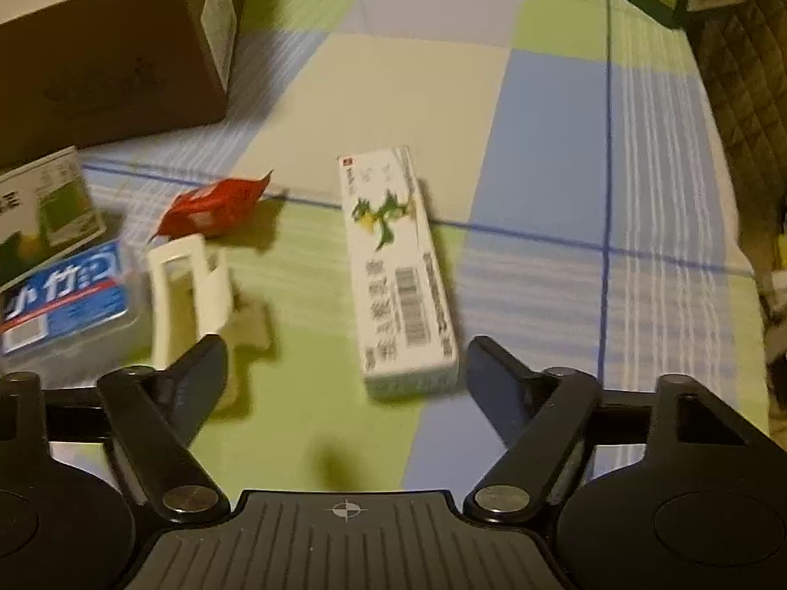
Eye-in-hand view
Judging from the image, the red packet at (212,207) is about 56 millimetres long.
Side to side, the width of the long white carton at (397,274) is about 40 millimetres.
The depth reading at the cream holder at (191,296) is 244 millimetres.
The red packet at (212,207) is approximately 27 millimetres in width.
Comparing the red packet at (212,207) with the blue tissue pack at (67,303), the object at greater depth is the red packet.
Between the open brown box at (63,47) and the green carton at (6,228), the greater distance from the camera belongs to the open brown box.
